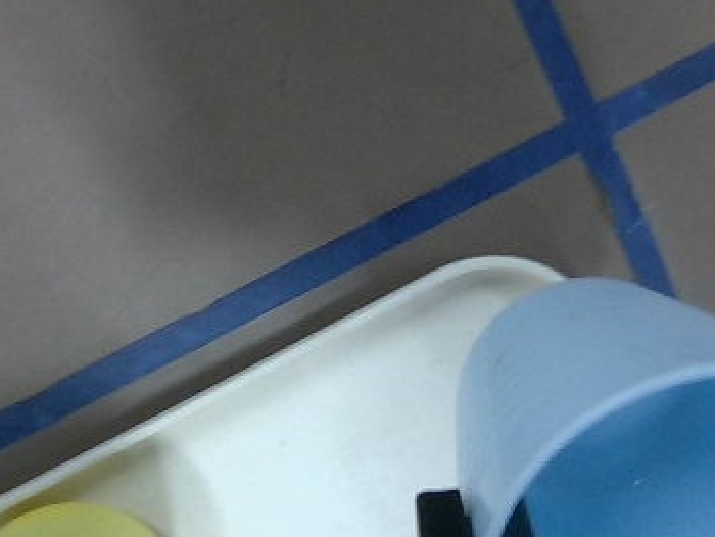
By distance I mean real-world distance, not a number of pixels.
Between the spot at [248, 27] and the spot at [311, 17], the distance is 0.7 inches.
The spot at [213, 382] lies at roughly 11.0 inches from the camera.
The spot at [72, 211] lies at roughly 10.9 inches from the camera.
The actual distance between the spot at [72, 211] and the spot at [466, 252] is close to 4.6 inches.
